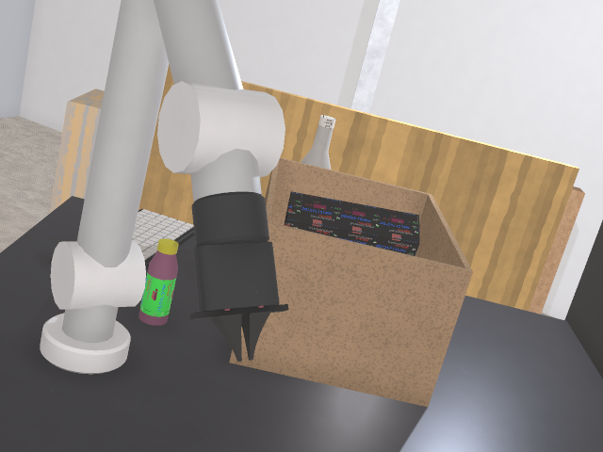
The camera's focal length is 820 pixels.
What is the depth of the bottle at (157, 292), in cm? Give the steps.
Physical span ≈ 13.3 cm
Edge pixels: (151, 324), (169, 240)
Apparent span = √((169 − 151)² + (324 − 240)²) = 86 px
Distance = focal length × physical span / apparent span = 820 × 13.3 / 86 = 126.8 cm
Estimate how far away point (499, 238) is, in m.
1.988
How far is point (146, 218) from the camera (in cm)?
161.7
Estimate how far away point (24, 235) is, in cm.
143.5
